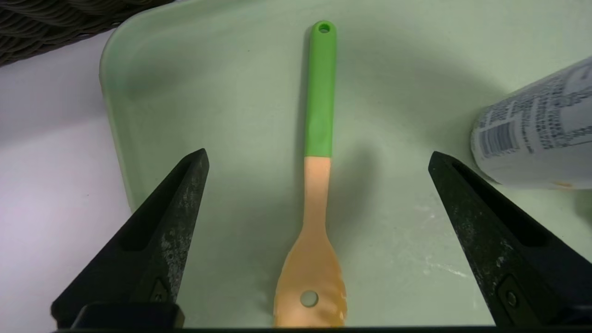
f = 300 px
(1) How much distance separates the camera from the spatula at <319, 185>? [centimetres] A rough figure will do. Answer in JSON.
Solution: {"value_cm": 16}
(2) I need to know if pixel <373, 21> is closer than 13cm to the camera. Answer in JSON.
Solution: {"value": false}
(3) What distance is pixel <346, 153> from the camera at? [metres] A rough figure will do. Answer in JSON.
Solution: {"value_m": 0.17}
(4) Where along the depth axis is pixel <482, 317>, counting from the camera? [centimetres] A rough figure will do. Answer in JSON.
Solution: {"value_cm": 16}
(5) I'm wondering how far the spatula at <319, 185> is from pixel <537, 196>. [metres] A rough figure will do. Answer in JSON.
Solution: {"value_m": 0.12}
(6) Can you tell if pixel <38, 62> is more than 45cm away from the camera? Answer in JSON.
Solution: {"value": false}
